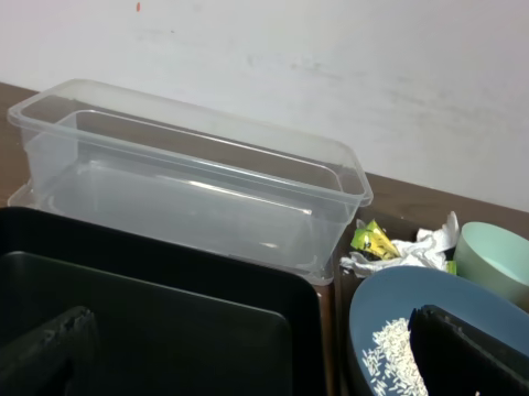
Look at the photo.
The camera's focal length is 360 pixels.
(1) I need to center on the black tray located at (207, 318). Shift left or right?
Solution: left
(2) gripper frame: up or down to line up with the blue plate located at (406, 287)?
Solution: down
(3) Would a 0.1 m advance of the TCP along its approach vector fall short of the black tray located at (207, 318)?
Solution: Yes
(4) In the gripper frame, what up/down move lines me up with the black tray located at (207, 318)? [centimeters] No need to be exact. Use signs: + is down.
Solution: 14
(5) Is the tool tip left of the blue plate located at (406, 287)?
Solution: Yes
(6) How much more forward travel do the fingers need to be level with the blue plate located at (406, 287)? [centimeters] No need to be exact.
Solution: 19
